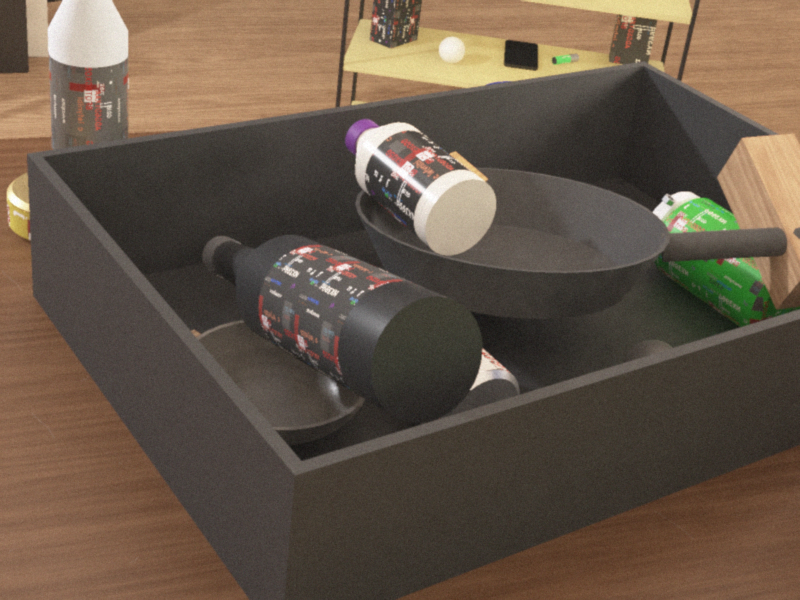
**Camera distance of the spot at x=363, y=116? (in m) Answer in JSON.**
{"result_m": 1.082}

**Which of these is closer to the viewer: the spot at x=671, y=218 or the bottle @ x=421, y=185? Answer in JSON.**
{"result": "bottle @ x=421, y=185"}

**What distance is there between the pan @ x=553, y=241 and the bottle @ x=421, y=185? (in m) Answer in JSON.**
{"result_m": 0.174}

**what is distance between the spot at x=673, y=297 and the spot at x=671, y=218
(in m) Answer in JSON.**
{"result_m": 0.067}

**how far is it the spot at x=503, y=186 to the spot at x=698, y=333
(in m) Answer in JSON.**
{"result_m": 0.203}

